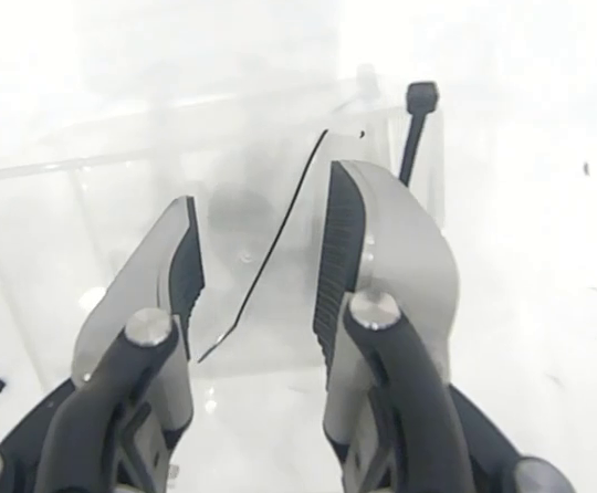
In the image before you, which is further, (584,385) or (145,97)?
(584,385)

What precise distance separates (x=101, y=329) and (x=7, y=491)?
2.4cm

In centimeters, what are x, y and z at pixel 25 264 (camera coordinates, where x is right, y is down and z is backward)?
(-8.5, 0.5, -14.7)

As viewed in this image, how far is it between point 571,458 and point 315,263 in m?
0.111

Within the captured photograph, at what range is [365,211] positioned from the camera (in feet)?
0.270

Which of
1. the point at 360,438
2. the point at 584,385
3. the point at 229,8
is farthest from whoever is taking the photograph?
the point at 584,385

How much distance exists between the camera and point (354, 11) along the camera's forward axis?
0.388 feet

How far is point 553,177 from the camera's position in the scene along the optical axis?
0.138 m

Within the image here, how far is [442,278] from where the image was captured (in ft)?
0.261

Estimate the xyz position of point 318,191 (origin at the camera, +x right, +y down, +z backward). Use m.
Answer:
(0.005, -0.016, -0.138)

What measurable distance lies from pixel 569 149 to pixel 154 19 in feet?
0.374

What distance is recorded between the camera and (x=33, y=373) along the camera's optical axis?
0.165m

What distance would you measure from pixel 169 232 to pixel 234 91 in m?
0.052

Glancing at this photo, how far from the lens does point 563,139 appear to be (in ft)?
0.437

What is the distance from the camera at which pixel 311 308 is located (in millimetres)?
155

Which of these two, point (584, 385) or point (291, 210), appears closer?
point (291, 210)

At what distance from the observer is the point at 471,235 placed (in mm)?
145
